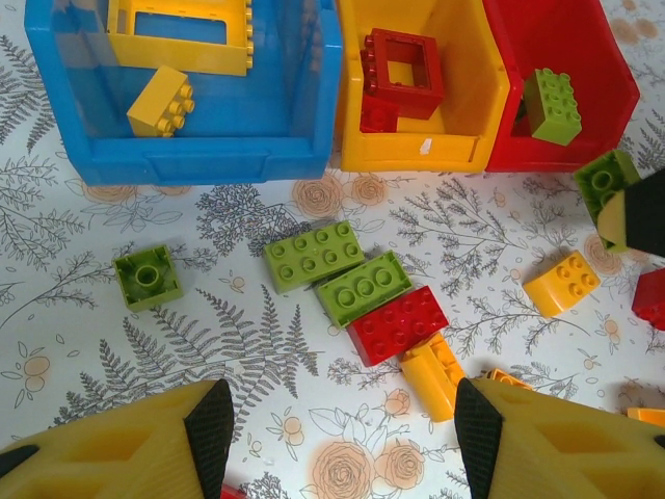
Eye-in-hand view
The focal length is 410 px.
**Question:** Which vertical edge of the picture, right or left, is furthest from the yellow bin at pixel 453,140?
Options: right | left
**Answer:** left

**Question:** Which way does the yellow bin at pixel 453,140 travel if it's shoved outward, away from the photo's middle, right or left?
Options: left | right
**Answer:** right

